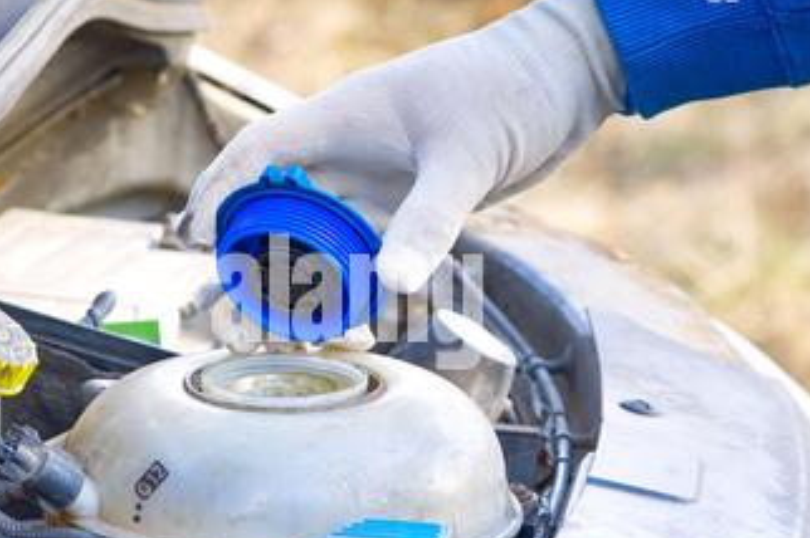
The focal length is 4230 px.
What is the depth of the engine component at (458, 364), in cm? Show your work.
Edge pixels: (403, 344), (503, 415)
True size ≈ 4.3 cm
Apparent size = √((503 − 403)² + (415 − 344)²) = 123 px
Depth = focal length × true size ÷ apparent size = 4230 × 4.3 ÷ 123 = 147.9 cm
